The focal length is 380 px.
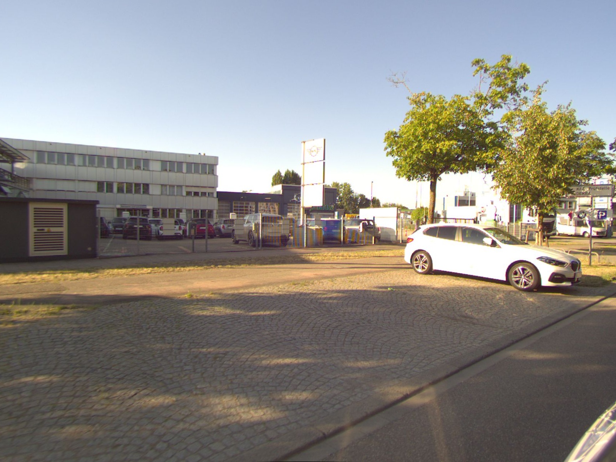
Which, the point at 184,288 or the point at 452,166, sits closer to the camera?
the point at 184,288

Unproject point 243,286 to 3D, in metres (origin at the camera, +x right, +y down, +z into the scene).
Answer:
(-1.35, 1.12, 7.98)

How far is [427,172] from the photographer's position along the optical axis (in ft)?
65.7

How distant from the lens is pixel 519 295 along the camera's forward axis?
8000mm

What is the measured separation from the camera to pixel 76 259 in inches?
461

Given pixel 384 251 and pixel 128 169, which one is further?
pixel 128 169

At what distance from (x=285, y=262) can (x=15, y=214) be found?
7.82m

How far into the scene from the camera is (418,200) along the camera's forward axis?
63.9m

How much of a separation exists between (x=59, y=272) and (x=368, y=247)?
43.1 ft

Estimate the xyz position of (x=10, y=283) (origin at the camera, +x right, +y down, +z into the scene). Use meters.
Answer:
(-5.98, 1.01, 7.66)

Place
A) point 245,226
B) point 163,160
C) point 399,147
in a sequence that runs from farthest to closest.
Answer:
point 163,160 → point 399,147 → point 245,226

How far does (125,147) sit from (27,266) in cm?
5295

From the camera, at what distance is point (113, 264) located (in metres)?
10.4

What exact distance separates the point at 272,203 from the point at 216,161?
51.6 ft

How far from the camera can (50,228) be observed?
1139cm

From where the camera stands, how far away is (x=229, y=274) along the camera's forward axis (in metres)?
9.48

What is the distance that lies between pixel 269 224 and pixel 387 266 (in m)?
7.94

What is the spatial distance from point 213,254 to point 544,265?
387 inches

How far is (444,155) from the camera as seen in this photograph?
18.3 meters

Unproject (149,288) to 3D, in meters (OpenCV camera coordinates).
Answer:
(-3.04, 1.07, 7.31)

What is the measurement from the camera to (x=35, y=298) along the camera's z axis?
6.29 metres

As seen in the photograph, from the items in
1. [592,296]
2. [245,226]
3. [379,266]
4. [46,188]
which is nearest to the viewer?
[592,296]

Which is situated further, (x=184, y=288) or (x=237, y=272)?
(x=237, y=272)
